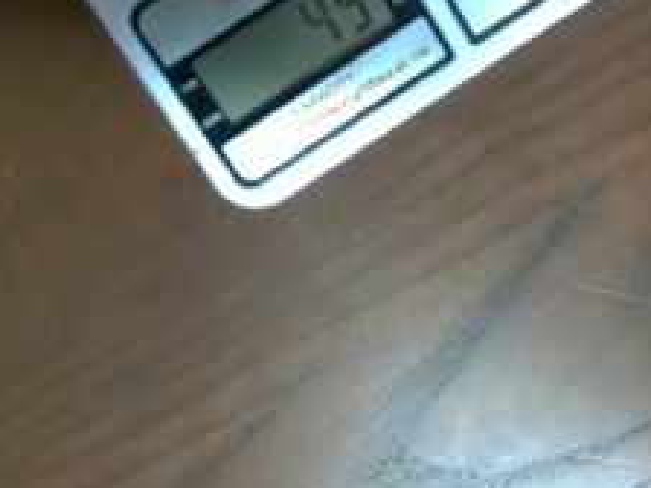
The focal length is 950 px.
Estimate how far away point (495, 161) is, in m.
0.27
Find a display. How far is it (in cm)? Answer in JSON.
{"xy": [324, 21], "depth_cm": 24.8}
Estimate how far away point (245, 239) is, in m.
0.27
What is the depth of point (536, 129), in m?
0.27
